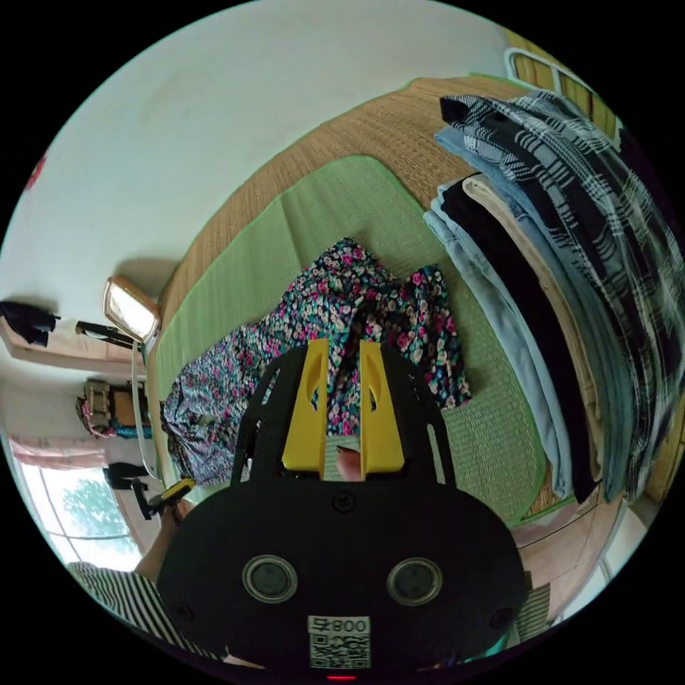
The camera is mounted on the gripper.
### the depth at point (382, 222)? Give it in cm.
approx. 22.9 cm

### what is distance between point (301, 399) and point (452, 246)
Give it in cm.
approx. 20.8 cm

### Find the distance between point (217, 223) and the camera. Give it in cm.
approx. 46.3 cm

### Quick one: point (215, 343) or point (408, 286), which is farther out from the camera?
point (215, 343)

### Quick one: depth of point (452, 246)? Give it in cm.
approx. 17.7 cm

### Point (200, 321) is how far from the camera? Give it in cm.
approx. 43.0 cm

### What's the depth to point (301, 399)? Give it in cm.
approx. 8.0 cm

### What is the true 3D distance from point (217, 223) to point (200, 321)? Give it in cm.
approx. 31.0 cm

